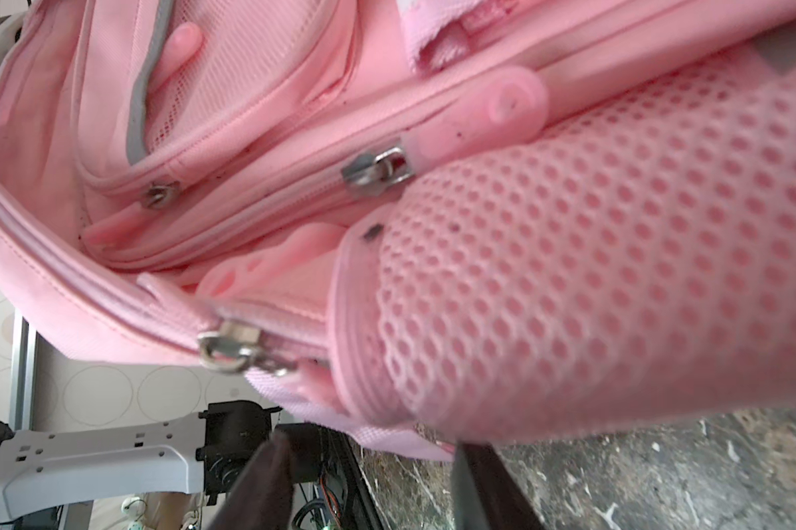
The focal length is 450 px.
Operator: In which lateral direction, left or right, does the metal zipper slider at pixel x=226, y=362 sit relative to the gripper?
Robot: Left.
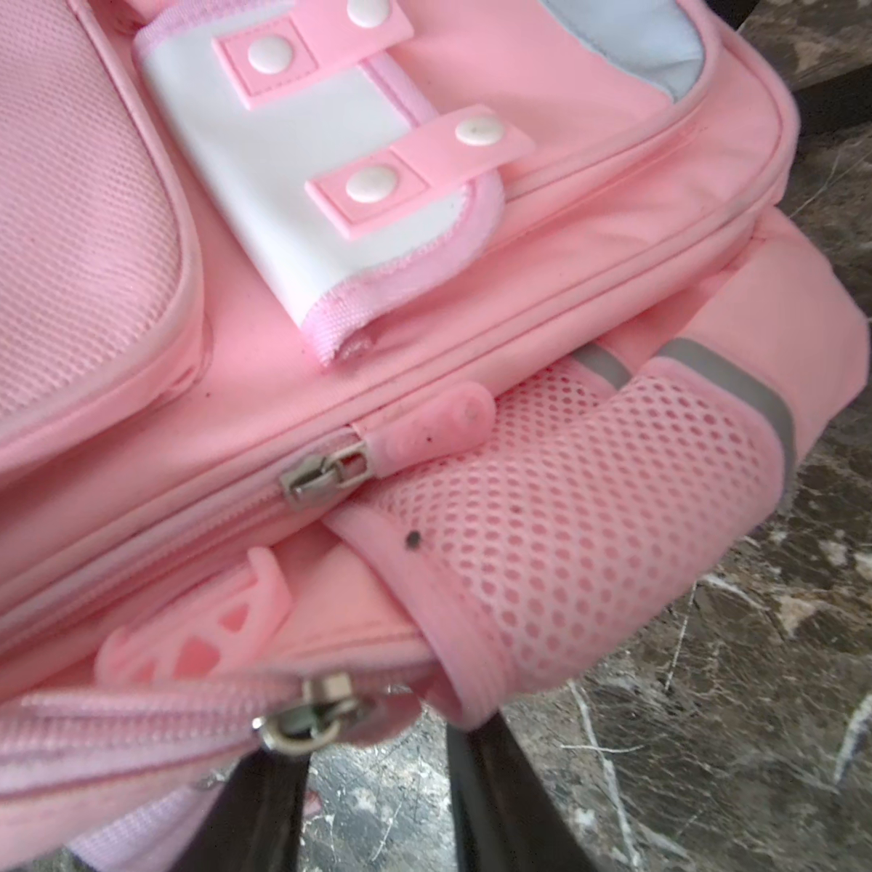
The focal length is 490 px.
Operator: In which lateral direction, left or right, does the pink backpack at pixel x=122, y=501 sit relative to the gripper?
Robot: Left.
